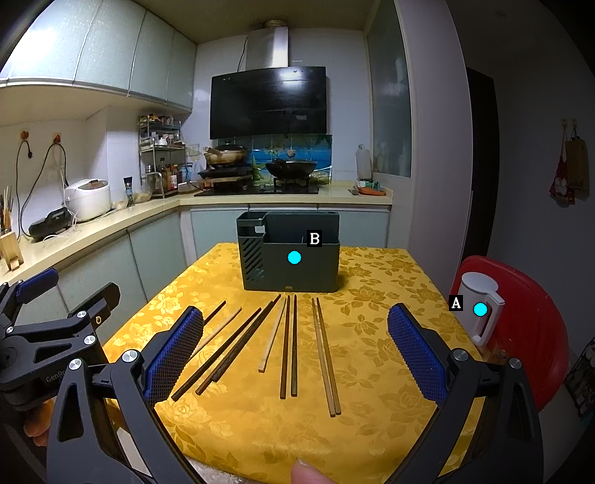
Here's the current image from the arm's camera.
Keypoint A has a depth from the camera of 18.8 inches.
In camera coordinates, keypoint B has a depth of 18.3 inches.
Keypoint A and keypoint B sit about 21.9 inches from each other.
